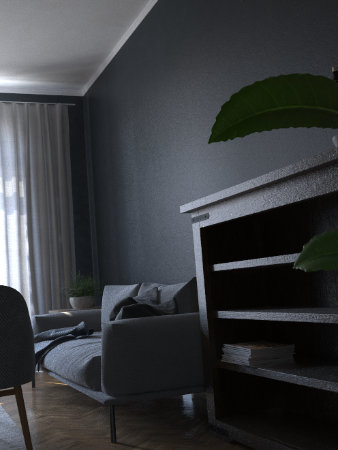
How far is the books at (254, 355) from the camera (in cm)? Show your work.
Endpoints: (222, 354), (293, 355)
True span ~ 33.3 cm
Span in pixels = sqrt((293 - 222)**2 + (355 - 354)**2) = 71 px
Focal length ~ 600 px
Depth = focal length * true span / span in pixels = 600 * 33.3 / 71 = 281.4 cm
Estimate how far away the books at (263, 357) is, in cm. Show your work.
Endpoints: (222, 356), (292, 356)
True span ~ 33.4 cm
Span in pixels = 292 - 222 = 70 px
Depth = focal length * true span / span in pixels = 600 * 33.4 / 70 = 286.3 cm
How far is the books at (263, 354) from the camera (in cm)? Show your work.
Endpoints: (223, 354), (293, 353)
True span ~ 33.1 cm
Span in pixels = sqrt((293 - 223)**2 + (354 - 353)**2) = 70 px
Depth = focal length * true span / span in pixels = 600 * 33.1 / 70 = 283.7 cm
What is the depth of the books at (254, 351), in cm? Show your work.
Endpoints: (223, 352), (293, 353)
True span ~ 33.2 cm
Span in pixels = sqrt((293 - 223)**2 + (353 - 352)**2) = 70 px
Depth = focal length * true span / span in pixels = 600 * 33.2 / 70 = 284.6 cm
